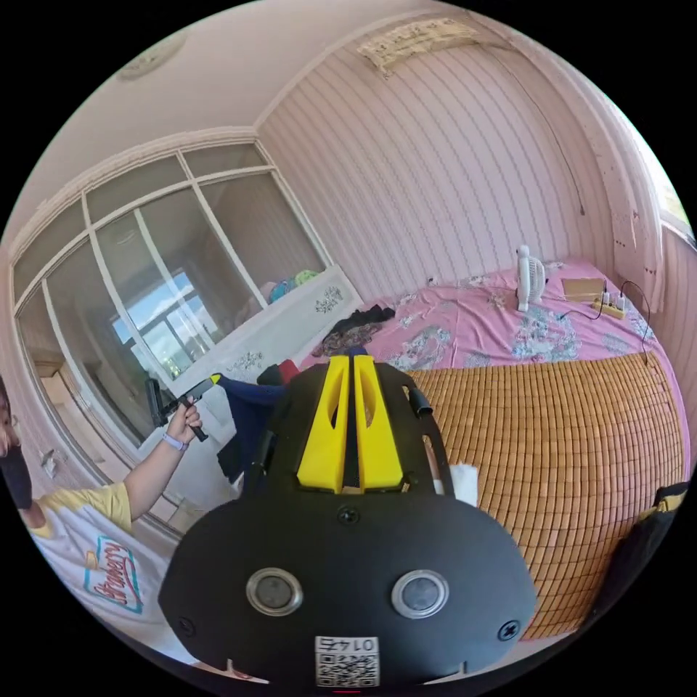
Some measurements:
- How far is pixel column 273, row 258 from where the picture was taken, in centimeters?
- 166.0 cm
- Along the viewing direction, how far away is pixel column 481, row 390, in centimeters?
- 59.9 cm
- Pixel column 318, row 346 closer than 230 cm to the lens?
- yes
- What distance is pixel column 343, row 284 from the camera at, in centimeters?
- 196.8 cm
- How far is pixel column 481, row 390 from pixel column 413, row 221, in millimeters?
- 1418 mm
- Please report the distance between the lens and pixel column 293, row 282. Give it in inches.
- 70.9 in
